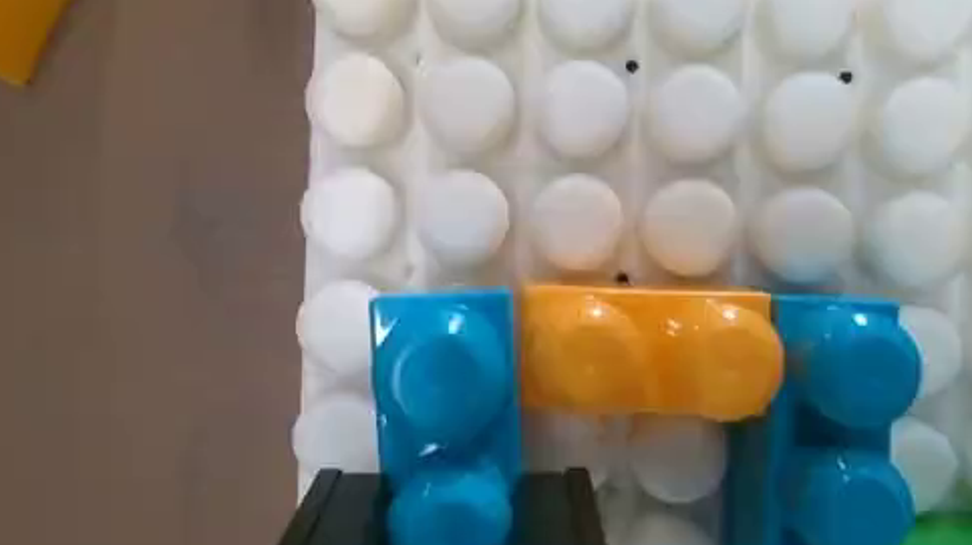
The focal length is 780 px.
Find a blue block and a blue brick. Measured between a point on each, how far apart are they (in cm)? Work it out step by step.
Blue block: at (816, 495), depth ≈ 17.7 cm
Blue brick: at (445, 365), depth ≈ 13.3 cm
Gap in the image plane ≈ 8.9 cm
Depth gap = 17.7 - 13.3 = 4.4 cm
Distance = sqrt(gap in the image plane^2 + depth gap^2) = sqrt(8.9^2 + 4.4^2) = 9.9 cm
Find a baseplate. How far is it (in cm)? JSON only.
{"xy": [785, 31], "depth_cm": 21.2}
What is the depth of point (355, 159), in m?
0.218
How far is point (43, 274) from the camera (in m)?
0.257
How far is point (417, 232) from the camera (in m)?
0.219
